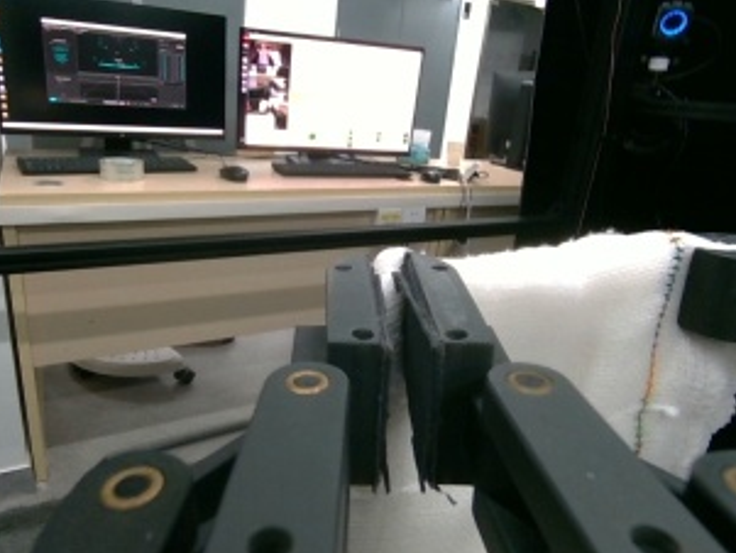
Operator: Camera distance of pixel (309, 52)? (Unit: feet) Round it. Return JSON.
Robot: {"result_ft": 5}
Operator: Camera distance of pixel (209, 375)? (Unit: feet) Round it. Return JSON.
Robot: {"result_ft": 6}
Operator: Camera distance of pixel (199, 402)? (Unit: feet) Round it. Return JSON.
Robot: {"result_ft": 6}
Operator: Camera distance of pixel (45, 378)? (Unit: feet) Round it. Return JSON.
Robot: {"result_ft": 6}
Operator: Camera distance of pixel (319, 231)? (Unit: feet) Round it. Return JSON.
Robot: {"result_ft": 4}
Operator: Now find how far pixel (309, 52) is from pixel (456, 404). (Unit: feet) Round it. Return JSON.
Robot: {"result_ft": 6}
